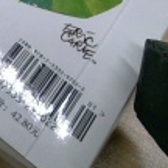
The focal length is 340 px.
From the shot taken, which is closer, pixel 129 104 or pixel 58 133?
pixel 58 133

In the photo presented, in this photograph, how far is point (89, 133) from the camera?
91 millimetres

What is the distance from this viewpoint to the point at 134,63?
10.2 cm

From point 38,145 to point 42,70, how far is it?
0.019m

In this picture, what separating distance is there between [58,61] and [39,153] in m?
0.025

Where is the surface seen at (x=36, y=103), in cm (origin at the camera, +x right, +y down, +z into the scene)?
(-1.2, 0.5, 8.7)

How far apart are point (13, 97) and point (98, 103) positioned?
0.023 metres

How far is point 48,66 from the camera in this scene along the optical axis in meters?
0.091

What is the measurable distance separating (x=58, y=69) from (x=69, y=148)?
20 millimetres

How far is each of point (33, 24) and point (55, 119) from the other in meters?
0.026

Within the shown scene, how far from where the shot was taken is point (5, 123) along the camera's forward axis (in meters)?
0.084

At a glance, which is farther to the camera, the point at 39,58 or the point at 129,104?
the point at 129,104

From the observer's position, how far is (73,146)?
0.088 m

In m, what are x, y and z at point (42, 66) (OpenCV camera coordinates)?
(-0.011, -0.005, 0.091)

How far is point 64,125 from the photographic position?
0.290 ft

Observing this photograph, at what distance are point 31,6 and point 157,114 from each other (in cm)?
4.3

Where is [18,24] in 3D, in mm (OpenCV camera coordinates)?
(-18, -16, 91)

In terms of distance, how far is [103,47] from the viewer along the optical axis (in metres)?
0.099

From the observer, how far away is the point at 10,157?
0.106m

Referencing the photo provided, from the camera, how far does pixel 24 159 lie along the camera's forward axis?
0.084m
